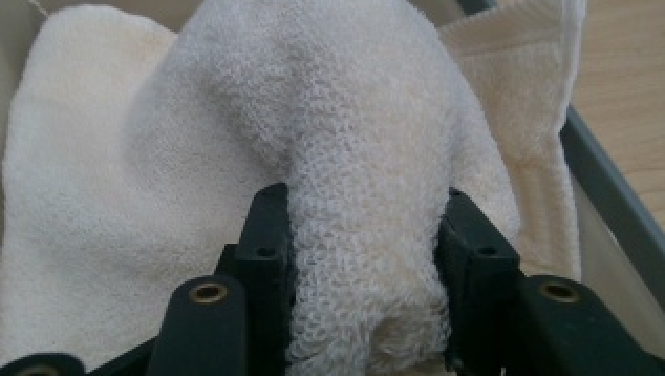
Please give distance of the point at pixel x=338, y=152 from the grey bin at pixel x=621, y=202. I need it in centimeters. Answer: 9.7 cm
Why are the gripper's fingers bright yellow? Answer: They're black, not yellow.
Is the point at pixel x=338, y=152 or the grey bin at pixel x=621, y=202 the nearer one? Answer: the point at pixel x=338, y=152
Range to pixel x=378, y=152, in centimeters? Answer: 8.9 cm
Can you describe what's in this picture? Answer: A black two-fingered gripper is pinching a pale, off-white terry cloth, with more pale cloth around it in what looks like a bin on a wooden surface.
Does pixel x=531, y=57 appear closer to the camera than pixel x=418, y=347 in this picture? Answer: nope
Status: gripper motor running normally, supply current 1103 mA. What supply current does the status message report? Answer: The reported supply current is 1103 mA.
